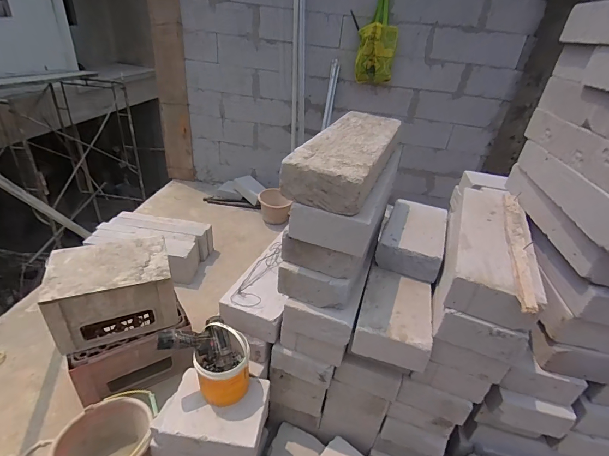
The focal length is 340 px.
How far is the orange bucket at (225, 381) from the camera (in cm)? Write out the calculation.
Edges: (219, 322), (219, 406)
Real span ≈ 24.4 cm
Apparent span = 406 − 322 = 84 px
Distance = focal length × real span / apparent span = 340 × 24.4 / 84 = 98.8 cm
